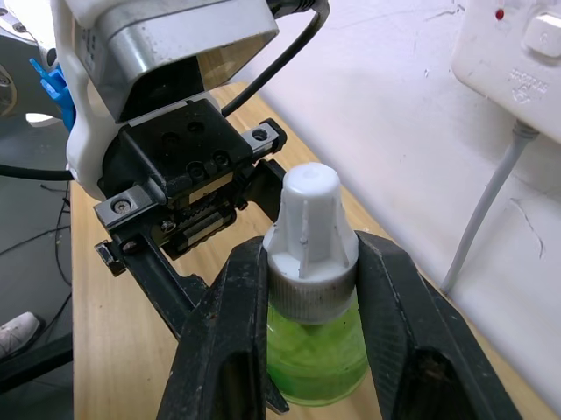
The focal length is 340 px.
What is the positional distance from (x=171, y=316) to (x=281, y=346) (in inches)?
1.44

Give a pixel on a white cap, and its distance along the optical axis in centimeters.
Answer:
(307, 231), 7.9 centimeters

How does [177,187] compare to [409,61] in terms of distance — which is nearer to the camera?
[177,187]

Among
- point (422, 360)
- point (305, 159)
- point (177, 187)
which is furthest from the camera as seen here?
point (305, 159)

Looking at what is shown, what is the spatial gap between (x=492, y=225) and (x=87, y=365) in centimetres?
31.4

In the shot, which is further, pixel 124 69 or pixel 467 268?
pixel 467 268

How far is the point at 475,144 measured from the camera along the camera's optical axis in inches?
8.47

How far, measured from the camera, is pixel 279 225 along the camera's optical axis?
0.086 m

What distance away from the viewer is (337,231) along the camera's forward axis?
81 millimetres

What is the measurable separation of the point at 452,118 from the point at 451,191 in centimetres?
5.5

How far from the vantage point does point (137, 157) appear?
118mm

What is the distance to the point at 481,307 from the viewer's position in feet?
0.855

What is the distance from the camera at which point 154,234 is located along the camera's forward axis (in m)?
0.126

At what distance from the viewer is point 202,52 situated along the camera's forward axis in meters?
0.079

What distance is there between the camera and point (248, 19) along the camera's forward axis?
3.23 inches

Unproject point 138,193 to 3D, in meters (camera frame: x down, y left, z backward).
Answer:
(-0.005, 0.049, -0.119)

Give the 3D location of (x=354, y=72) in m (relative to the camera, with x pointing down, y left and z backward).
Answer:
(-0.120, -0.065, -0.299)
